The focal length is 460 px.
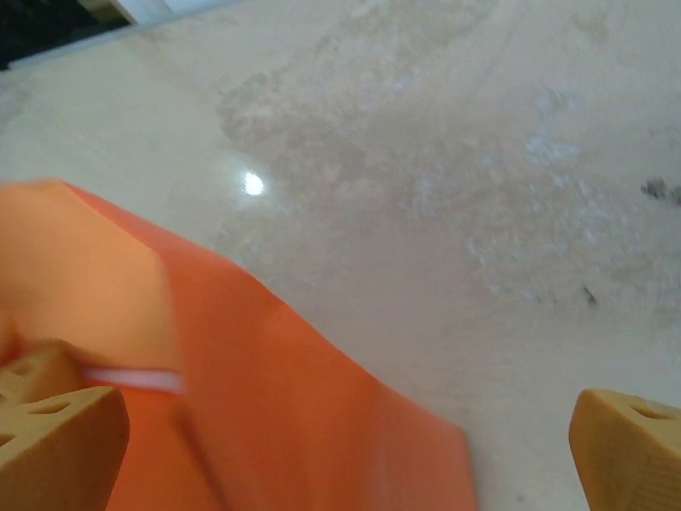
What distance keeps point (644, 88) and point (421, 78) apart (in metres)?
0.146

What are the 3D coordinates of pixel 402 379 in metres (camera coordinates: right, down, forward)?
(0.036, 0.070, 0.259)

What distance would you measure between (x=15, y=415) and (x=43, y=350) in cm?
7.3

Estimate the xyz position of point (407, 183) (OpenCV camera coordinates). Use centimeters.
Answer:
(4.6, -4.9, 30.9)

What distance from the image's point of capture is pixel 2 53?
2458mm

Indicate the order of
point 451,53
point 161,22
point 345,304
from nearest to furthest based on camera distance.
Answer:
point 345,304 < point 451,53 < point 161,22

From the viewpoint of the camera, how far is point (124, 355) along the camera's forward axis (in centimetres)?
13.9

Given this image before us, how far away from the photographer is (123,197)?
0.425 m

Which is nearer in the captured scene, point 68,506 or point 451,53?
point 68,506

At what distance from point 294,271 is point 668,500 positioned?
0.264 m

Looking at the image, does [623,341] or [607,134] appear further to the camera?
[607,134]

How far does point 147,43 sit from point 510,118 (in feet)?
1.422

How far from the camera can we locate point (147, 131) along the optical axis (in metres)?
0.451

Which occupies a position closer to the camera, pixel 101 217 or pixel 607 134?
pixel 101 217

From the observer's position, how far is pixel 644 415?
0.079 meters

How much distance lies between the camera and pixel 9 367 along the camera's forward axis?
5.35 inches

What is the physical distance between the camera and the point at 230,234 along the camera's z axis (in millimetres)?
354

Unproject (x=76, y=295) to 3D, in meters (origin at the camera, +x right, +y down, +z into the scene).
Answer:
(-0.077, 0.012, 0.133)

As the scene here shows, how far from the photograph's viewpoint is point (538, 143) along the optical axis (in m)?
0.283

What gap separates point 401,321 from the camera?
0.273m

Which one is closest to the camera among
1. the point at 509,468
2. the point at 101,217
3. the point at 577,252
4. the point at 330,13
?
the point at 101,217

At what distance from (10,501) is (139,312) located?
2.55 inches

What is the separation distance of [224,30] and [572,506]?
493 mm
